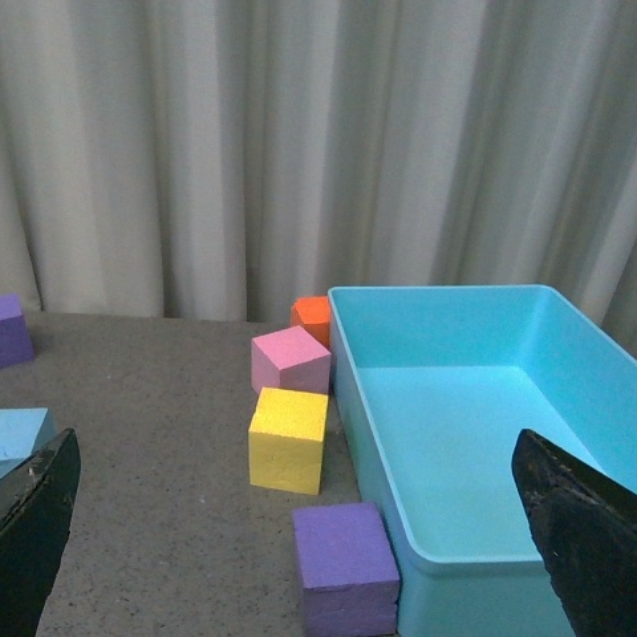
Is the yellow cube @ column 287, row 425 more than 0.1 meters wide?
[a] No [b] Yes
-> [a]
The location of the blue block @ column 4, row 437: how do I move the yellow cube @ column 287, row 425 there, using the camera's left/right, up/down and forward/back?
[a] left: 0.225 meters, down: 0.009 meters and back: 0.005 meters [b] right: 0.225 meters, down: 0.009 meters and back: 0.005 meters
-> [a]
